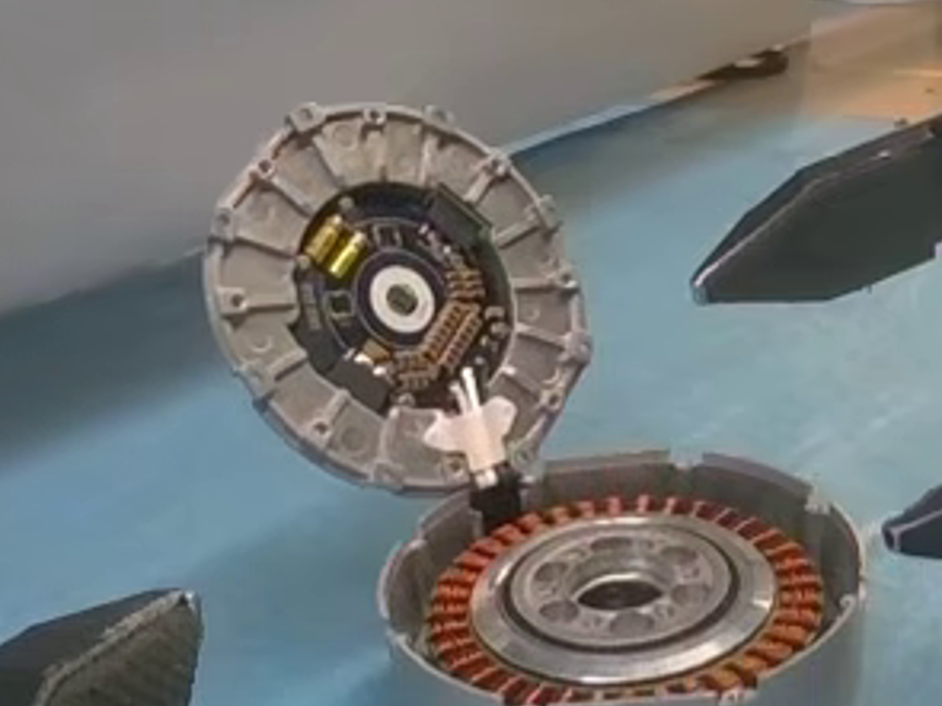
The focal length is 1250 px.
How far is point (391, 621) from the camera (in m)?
0.252
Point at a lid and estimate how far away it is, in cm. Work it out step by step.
Pixel: (394, 279)
Edges: (231, 192), (563, 408)
Apparent span = √((563 - 231)² + (408 - 192)²) = 396 px
Real span ≈ 8.6 cm
Distance = focal length · real span / apparent span = 1250 · 8.6 / 396 = 27.1 cm
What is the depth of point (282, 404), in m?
0.267
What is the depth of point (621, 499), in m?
0.279
